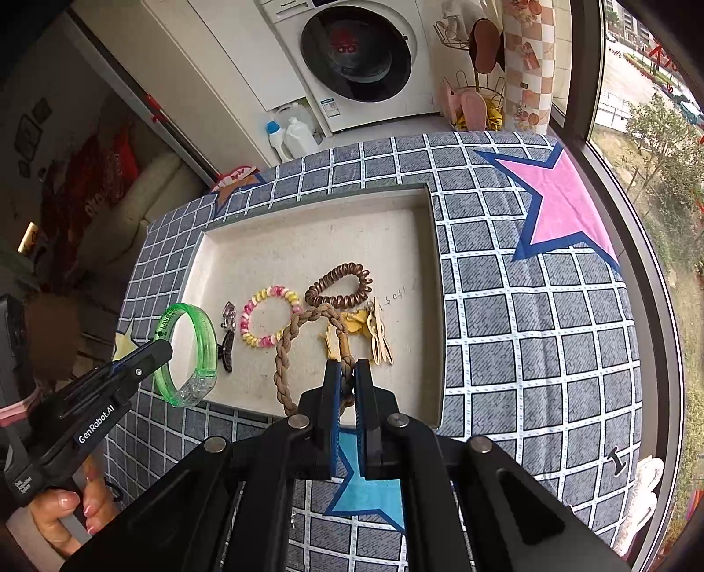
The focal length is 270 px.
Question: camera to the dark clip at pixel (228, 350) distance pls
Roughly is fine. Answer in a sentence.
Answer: The depth at the dark clip at pixel (228, 350) is 0.26 m.

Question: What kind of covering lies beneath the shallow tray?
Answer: The tray rests on a dark grey fabric with a pale grid pattern and large coloured stars.

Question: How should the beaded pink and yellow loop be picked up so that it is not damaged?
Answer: It should be gripped gently and lifted without stretching, so that its string is not strained.

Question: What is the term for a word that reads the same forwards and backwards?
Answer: Such a word is called a palindrome.

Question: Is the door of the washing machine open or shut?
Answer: It is shut.

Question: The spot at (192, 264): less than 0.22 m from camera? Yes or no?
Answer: No.

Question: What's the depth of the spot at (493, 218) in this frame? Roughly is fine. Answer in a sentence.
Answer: The spot at (493, 218) has a depth from the camera of 0.23 m.

